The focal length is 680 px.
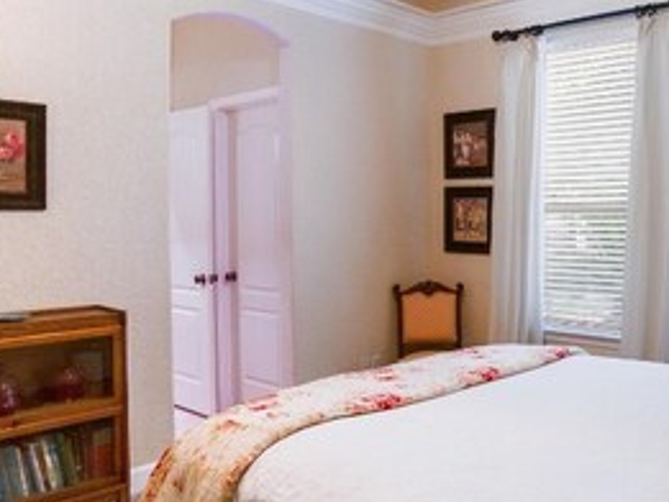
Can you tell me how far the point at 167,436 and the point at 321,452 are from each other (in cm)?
217

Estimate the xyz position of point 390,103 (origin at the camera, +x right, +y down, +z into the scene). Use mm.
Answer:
(390, -957, 4428)

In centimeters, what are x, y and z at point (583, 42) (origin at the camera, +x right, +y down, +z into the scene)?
(142, -121, 366)

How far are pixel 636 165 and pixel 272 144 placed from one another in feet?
7.50

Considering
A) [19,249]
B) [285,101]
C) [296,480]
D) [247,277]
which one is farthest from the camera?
[247,277]

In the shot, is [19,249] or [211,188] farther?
[211,188]

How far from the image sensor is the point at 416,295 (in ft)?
14.5

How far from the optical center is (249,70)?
472 centimetres

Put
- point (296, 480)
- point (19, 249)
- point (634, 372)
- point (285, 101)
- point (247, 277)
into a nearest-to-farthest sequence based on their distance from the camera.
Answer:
point (296, 480) < point (634, 372) < point (19, 249) < point (285, 101) < point (247, 277)

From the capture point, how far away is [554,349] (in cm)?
265

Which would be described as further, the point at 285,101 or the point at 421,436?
the point at 285,101

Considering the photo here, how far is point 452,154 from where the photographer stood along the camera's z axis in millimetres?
4450

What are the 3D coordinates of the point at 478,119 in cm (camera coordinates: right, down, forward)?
(93, -85, 428)

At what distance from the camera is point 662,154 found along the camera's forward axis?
3235mm

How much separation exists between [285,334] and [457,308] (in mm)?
1052

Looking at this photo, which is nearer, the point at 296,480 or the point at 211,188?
the point at 296,480

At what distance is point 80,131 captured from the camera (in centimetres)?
339

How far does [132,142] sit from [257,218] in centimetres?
127

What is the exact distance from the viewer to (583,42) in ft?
12.0

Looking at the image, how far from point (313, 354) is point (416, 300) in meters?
0.72

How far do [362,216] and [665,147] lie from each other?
190 centimetres

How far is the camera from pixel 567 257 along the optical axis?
12.6 ft

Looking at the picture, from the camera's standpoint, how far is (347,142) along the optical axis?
4.26 meters
